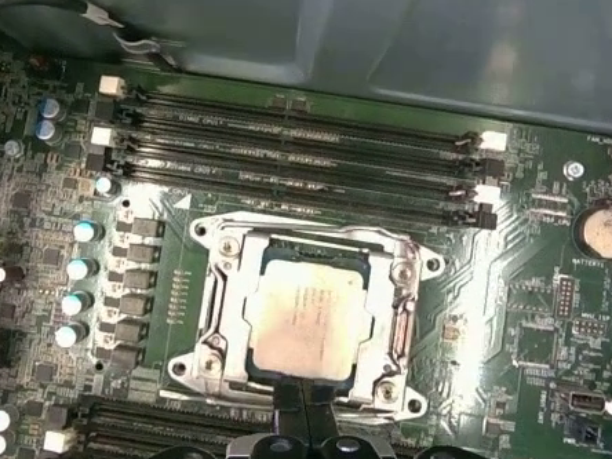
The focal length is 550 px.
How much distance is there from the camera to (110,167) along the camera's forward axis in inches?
8.05

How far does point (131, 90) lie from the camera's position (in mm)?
206

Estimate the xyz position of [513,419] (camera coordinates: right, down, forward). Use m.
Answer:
(0.082, 0.075, 0.226)

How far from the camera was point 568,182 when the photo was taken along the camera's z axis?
0.23 m

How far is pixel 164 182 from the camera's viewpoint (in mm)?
216

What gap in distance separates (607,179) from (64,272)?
0.735ft

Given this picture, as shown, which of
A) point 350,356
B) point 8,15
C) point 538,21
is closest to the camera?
point 538,21

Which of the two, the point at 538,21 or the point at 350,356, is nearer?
the point at 538,21

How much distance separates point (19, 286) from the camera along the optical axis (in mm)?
214

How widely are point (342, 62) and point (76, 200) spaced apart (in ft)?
0.39

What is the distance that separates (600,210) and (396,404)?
0.11m

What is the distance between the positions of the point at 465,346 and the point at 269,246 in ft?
0.29

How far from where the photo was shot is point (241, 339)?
213 millimetres

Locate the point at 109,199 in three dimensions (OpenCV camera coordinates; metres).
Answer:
(-0.080, -0.012, 0.217)

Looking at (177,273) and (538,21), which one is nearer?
(538,21)

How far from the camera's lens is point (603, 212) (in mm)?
224

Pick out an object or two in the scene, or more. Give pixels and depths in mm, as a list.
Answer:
- cpu cover (219,310): 214 mm

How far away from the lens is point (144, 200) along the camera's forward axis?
21.7 cm
